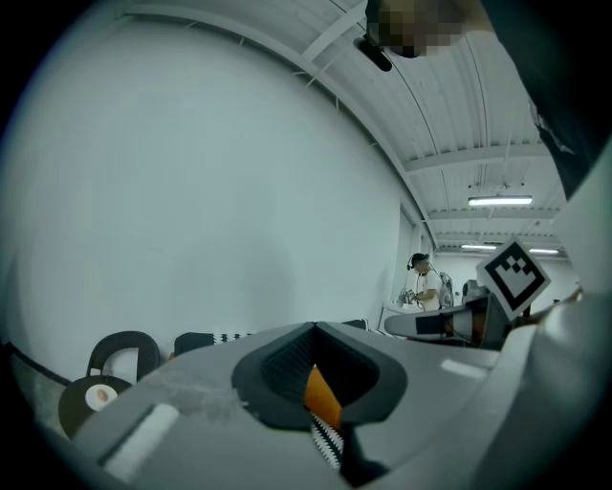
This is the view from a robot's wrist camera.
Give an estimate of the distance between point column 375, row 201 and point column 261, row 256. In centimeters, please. Straight line: 134.4 cm.
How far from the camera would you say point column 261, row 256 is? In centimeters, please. Roughly 75.7 cm from the viewpoint.
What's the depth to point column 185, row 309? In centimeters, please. Somewhere near 52.1 cm.
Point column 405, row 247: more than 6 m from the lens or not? no
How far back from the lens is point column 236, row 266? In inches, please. Somewhere near 26.7 in.
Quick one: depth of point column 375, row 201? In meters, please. Close to 1.486 m.
